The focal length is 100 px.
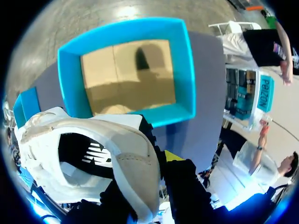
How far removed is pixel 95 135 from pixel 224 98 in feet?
1.940

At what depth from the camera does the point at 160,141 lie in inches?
18.26

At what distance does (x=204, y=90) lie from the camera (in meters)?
0.411

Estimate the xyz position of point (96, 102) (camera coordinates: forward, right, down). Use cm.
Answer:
(33.3, -23.4, -5.1)

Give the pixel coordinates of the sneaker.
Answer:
(93,154)

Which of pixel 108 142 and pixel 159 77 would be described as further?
pixel 159 77

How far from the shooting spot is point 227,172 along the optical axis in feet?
4.939

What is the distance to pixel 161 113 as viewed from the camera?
323 millimetres

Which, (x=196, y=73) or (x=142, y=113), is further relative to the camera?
(x=196, y=73)

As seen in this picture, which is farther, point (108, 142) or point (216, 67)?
point (216, 67)

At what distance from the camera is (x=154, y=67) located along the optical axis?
0.332 metres

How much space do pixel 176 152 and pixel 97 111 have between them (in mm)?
454

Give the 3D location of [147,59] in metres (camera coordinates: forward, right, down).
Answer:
(0.316, -0.030, -0.203)

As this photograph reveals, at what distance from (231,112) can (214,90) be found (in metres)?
1.097

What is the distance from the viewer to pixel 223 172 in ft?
5.303

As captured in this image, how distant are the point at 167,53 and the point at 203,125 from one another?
394 mm

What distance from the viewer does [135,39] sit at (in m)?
0.262

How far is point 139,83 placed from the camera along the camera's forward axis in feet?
1.129
